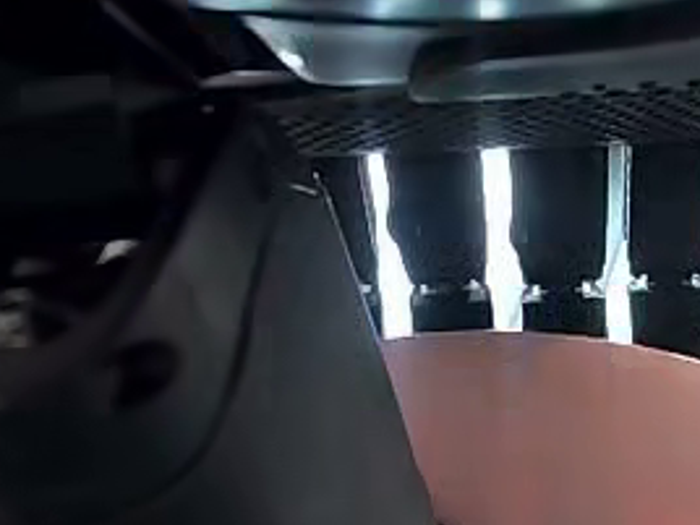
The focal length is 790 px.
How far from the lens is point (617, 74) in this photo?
6.7 cm

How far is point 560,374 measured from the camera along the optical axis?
0.109m

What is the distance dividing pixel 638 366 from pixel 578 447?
1.4 cm

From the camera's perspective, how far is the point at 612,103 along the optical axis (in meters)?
0.074

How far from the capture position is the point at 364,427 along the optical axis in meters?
0.073

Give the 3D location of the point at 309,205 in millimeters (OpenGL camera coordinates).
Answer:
(-3, 5, -67)

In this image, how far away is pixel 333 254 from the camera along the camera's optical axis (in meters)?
0.069

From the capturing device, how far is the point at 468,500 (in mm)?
107

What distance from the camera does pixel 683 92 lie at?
0.229 ft

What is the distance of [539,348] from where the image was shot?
0.360ft

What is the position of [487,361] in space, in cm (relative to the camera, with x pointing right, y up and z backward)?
(2.0, -1.4, -11.1)

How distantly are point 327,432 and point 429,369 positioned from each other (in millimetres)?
46

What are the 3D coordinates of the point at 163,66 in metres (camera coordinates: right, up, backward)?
(-0.014, 0.015, -0.063)

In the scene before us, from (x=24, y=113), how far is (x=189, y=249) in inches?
0.57

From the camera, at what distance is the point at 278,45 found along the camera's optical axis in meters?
0.065

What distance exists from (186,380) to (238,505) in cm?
1.1

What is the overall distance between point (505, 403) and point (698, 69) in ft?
0.194
